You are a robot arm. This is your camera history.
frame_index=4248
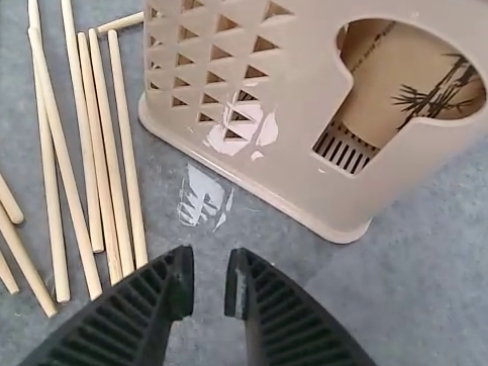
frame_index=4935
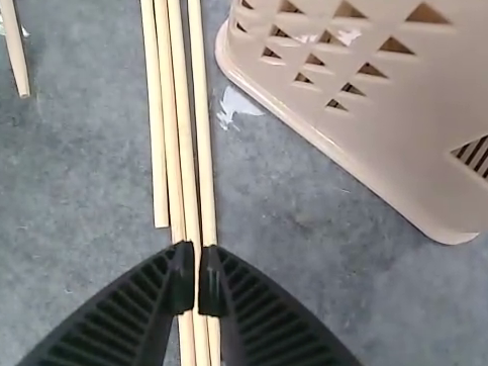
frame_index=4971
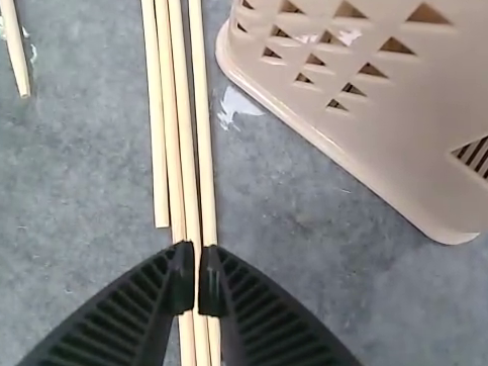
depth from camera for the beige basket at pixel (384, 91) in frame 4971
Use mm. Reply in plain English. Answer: Maybe 142 mm.
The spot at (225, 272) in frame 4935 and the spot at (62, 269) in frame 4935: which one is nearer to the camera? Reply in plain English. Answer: The nearer one is the spot at (225, 272) in frame 4935.
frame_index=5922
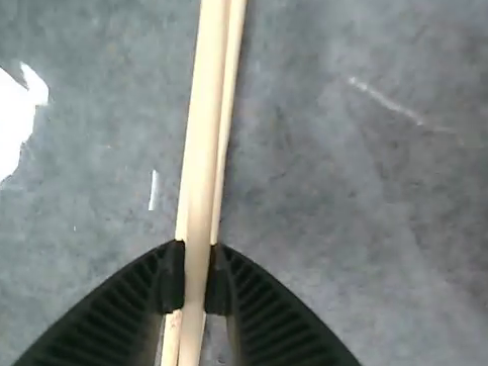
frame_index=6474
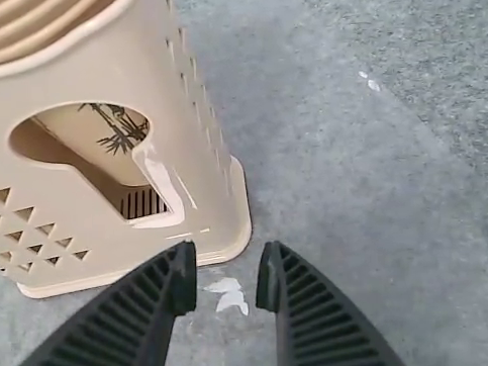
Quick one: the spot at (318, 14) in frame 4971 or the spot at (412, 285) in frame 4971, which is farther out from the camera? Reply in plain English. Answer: the spot at (412, 285) in frame 4971
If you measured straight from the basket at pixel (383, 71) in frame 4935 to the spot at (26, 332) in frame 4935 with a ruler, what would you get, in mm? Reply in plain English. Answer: I get 159 mm.
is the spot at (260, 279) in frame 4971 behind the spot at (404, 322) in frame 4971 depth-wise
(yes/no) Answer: No.
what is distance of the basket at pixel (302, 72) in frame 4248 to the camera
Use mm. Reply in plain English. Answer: I'd estimate 166 mm.
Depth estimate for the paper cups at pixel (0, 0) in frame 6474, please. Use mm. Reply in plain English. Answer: The camera is 112 mm from the paper cups at pixel (0, 0) in frame 6474.
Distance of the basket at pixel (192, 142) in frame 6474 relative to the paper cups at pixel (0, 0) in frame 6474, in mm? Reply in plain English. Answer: Estimated: 84 mm.
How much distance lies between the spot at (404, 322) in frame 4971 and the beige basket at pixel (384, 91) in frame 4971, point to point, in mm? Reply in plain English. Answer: roughly 103 mm
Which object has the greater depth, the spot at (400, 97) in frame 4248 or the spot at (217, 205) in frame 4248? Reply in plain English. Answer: It would be the spot at (217, 205) in frame 4248.
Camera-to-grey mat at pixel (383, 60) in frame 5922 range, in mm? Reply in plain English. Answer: Approximately 136 mm.
